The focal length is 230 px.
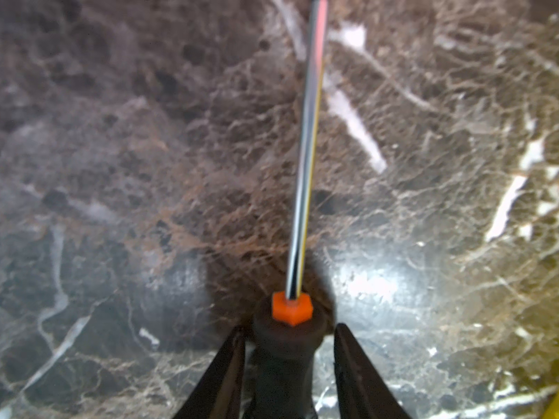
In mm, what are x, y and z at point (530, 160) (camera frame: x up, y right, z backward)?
(17, 94, -83)

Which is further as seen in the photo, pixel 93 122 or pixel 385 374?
pixel 385 374

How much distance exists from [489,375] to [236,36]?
6.80 inches

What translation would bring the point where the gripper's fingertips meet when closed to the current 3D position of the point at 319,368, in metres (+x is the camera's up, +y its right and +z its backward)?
(-0.017, 0.015, -0.010)

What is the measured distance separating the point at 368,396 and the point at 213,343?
0.063 meters

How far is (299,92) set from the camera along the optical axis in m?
0.075

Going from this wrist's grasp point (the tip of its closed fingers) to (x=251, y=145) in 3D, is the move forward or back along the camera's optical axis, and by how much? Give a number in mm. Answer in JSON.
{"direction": "back", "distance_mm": 17}

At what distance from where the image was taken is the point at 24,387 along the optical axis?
101 millimetres

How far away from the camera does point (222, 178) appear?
0.267 feet

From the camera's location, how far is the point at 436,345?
10.4 cm

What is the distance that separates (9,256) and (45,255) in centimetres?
1.2

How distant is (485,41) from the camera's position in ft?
0.238

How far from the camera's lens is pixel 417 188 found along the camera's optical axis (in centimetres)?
8.5

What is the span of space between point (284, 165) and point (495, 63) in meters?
0.077

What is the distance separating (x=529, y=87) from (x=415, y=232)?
60mm

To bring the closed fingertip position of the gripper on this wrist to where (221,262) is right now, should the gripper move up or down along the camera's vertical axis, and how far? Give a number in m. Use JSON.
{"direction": "up", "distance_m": 0.030}

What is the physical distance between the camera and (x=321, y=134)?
0.258ft

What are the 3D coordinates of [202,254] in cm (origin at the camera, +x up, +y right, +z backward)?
(-1.5, -2.8, -8.8)

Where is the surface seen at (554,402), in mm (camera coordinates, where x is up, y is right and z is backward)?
(-92, 140, -116)

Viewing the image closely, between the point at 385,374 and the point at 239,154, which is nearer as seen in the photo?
the point at 239,154

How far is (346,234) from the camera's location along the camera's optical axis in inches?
3.49

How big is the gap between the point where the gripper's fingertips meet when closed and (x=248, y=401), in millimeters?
38

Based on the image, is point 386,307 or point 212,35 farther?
point 386,307

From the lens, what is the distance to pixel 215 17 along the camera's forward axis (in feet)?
0.226

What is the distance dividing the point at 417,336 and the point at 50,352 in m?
0.150
